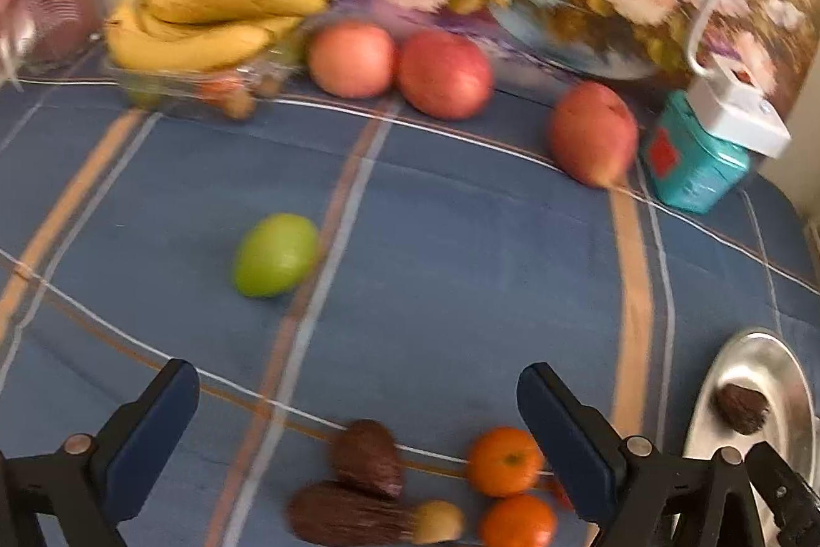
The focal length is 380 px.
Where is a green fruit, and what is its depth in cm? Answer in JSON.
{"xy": [275, 255], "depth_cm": 19.2}
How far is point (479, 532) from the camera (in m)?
0.14
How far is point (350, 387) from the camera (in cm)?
18.5
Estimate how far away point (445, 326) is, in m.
0.20
